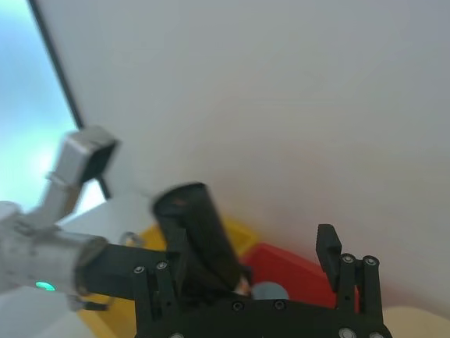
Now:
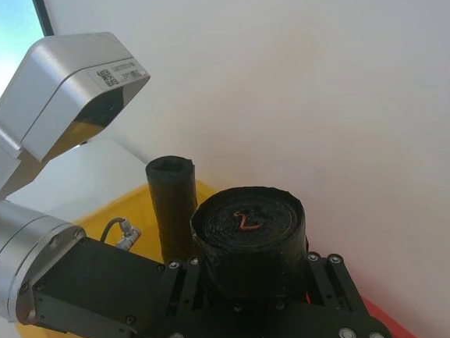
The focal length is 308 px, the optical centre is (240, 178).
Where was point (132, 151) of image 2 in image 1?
[147, 198]
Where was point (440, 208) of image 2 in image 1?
[358, 193]
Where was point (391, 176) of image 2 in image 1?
[326, 178]
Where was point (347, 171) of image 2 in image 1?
[300, 180]
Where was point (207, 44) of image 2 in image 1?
[194, 109]
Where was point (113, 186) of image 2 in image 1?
[136, 226]
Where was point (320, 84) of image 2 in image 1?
[270, 125]
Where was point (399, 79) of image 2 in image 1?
[312, 115]
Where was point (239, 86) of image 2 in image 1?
[220, 134]
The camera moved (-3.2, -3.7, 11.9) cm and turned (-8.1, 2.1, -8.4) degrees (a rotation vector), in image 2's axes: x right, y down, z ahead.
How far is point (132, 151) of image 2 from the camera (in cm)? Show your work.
In image 1: (147, 198)
Lens distortion: small
Without the rotation = (147, 198) rotated by (8.1, -2.1, 8.4) degrees = (135, 140)
Disparity in y = 140 - 151 = -11 px
Pixels from centre = 140 - 178 = -38 px
Depth = (focal length * move down - pixels from centre * move ahead) / disparity = (308 * (-3.7) - (-38) * 11.9) / (-11) = (-1139.6 - (-452.2)) / (-11) = -687.4 / (-11) = 62.5 cm
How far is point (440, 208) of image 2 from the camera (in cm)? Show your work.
In image 1: (358, 193)
Lens distortion: small
Without the rotation = (358, 193) rotated by (8.1, -2.1, 8.4) degrees = (345, 166)
Disparity in x = 345 - 440 = -95 px
Pixels from centre = 345 - 240 = 105 px
Depth = (focal length * move right - pixels from centre * move ahead) / disparity = (308 * (-3.2) - 105 * 11.9) / (-95) = (-985.6 - 1249.5) / (-95) = -2235.1 / (-95) = 23.5 cm
